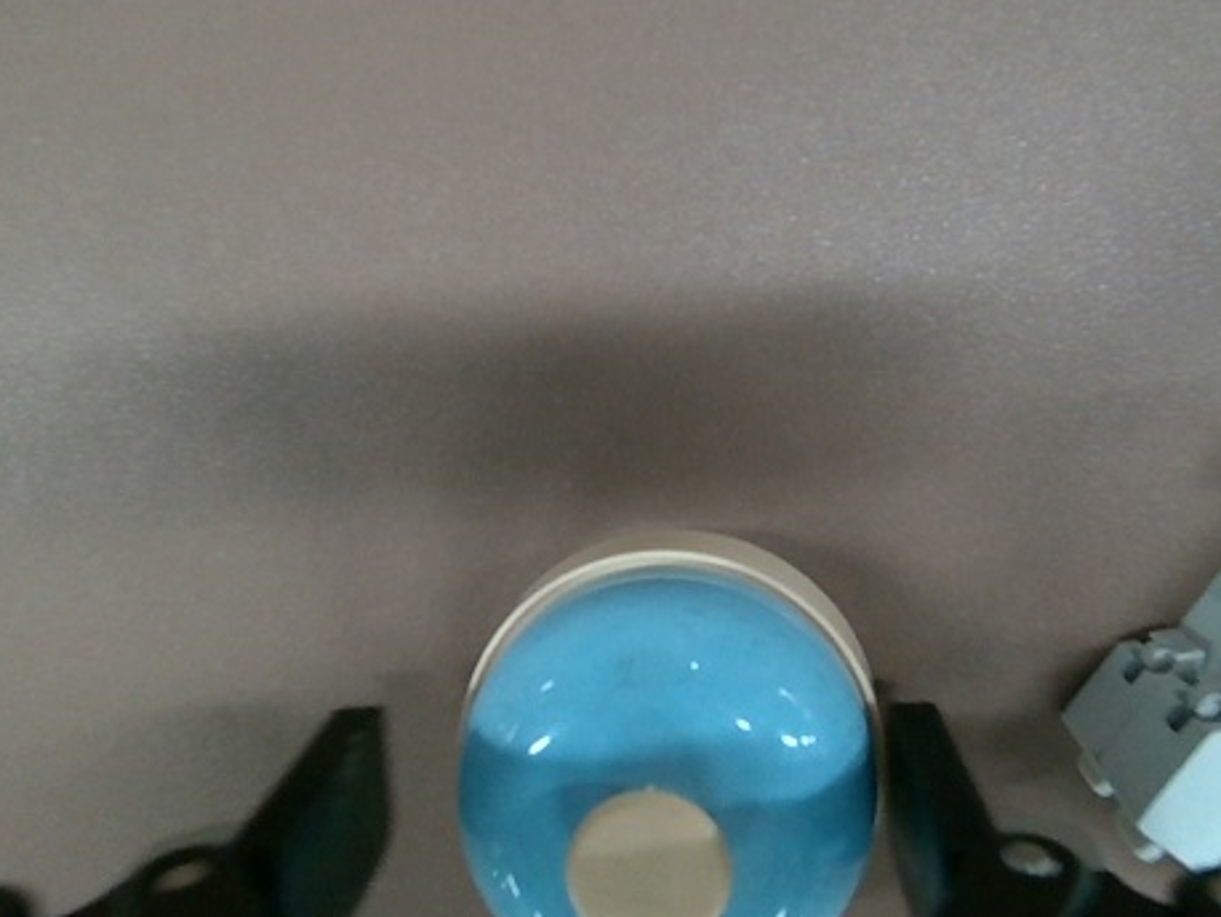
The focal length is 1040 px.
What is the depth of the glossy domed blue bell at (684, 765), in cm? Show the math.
Real size ≈ 5.5 cm
Edges: (459, 765), (878, 765)
Size in the image = 878 - 459 = 419 px
Depth = focal length * real size / size in the image = 1040 * 5.5 / 419 = 13.7 cm
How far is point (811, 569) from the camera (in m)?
0.159
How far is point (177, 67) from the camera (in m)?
0.161
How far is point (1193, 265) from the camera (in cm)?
15.2
